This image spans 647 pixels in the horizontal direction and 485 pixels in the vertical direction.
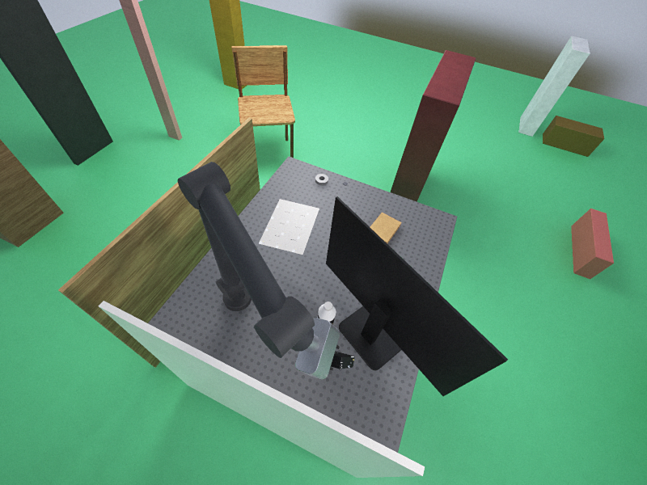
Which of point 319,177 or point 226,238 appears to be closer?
point 226,238

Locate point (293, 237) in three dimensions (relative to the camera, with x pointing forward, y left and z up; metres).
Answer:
(1.489, 0.138, 0.025)

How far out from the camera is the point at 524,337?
2.081 m

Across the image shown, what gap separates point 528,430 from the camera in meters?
1.754

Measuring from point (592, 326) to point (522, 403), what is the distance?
2.756 feet

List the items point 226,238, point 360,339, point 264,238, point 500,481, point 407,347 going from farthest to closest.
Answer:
point 500,481
point 264,238
point 360,339
point 407,347
point 226,238

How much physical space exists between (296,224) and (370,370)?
0.738m

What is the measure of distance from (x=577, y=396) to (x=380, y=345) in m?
1.546

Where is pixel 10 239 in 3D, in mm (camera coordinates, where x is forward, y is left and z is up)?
(2137, 2100, 19)

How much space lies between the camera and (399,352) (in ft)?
3.920

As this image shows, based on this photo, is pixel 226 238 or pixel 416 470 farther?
pixel 416 470

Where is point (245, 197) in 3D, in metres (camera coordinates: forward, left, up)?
(2.036, 0.500, 0.287)

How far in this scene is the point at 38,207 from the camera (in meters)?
2.221

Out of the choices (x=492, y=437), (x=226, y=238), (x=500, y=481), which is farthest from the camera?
(x=492, y=437)

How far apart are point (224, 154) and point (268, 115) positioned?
1095mm

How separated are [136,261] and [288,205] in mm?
718

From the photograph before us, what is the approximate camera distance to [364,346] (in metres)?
1.194

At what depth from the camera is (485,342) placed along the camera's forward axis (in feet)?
2.355

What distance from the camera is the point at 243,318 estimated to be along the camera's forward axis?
4.053ft

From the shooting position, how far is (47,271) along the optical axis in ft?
6.925

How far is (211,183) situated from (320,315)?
0.616m

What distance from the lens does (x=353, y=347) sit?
119.1 centimetres
